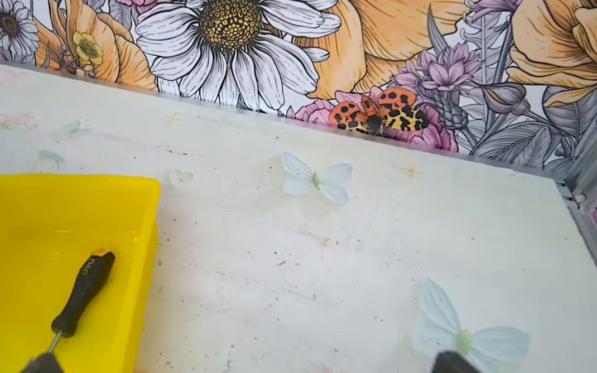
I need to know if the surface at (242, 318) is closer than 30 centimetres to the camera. No
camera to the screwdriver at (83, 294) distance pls Around 34.0 centimetres
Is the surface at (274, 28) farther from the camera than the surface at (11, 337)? Yes
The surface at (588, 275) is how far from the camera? Around 48.6 centimetres
